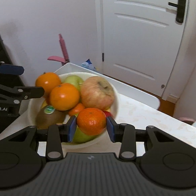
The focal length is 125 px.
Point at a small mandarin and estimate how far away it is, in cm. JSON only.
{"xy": [91, 121], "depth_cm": 12.9}
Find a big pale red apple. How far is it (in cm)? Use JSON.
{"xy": [97, 92], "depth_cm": 22.8}
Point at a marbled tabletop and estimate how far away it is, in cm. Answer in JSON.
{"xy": [164, 120], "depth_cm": 24.3}
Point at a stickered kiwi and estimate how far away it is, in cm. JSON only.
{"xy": [49, 116], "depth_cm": 22.4}
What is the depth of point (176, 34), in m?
0.758
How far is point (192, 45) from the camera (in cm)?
70.8
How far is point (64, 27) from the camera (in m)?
0.860
